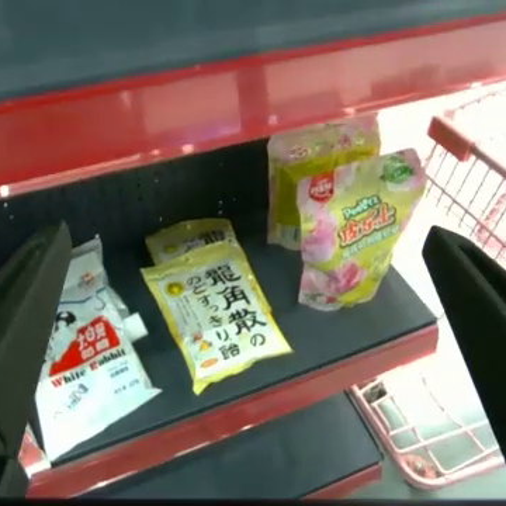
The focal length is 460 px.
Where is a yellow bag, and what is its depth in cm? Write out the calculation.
Pixel: (224, 309)
Endpoints: (170, 331), (260, 290)
Apparent size = sqrt((260 - 170)^2 + (331 - 290)^2) = 99 px
Actual size ≈ 12.9 cm
Distance = focal length * actual size / apparent size = 460 * 12.9 / 99 = 59.9 cm
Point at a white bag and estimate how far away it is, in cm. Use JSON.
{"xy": [90, 359], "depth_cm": 52.5}
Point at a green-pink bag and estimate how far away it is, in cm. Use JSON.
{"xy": [357, 232], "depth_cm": 54.4}
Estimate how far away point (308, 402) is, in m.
0.574
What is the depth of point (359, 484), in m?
0.868
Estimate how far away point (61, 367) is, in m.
0.518
